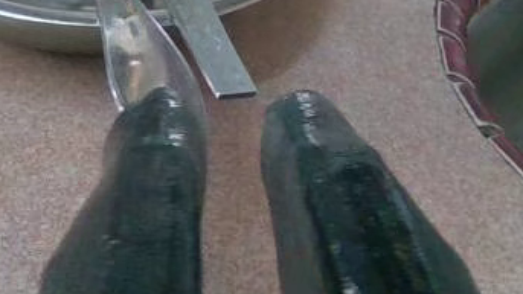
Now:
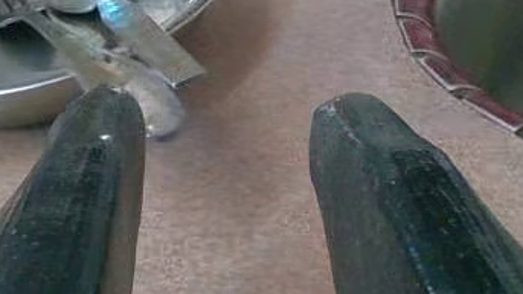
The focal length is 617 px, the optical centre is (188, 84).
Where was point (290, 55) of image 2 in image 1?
[327, 41]
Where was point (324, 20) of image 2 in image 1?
[364, 12]
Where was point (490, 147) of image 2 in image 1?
[508, 195]
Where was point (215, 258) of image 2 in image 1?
[230, 245]
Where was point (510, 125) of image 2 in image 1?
out of view
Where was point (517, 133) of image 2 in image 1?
out of view
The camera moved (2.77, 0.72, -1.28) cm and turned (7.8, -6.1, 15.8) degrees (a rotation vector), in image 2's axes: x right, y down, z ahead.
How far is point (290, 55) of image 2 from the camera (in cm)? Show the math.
Same point in image 1: (327, 41)
Lens distortion: small
Corrected for the turn = (327, 41) rotated by (-7.8, 6.1, -15.8) degrees = (390, 78)
Shift in x = 390 - 290 = 100 px
Pixels from centre = 390 - 188 = 202 px
Depth = (focal length · move right - pixels from centre · move ahead) / shift = (617 · 2.77 - 202 · (-1.28)) / 100 = (1709.09 - (-258.56)) / 100 = 1967.65 / 100 = 19.7 cm
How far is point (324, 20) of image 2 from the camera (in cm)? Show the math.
Same point in image 1: (364, 12)
Lens distortion: small
Corrected for the turn = (364, 12) rotated by (-7.8, 6.1, -15.8) degrees = (418, 39)
Shift in x = 418 - 324 = 94 px
Pixels from centre = 418 - 188 = 230 px
Depth = (focal length · move right - pixels from centre · move ahead) / shift = (617 · 2.77 - 230 · (-1.28)) / 94 = (1709.09 - (-294.4)) / 94 = 2003.49 / 94 = 21.3 cm
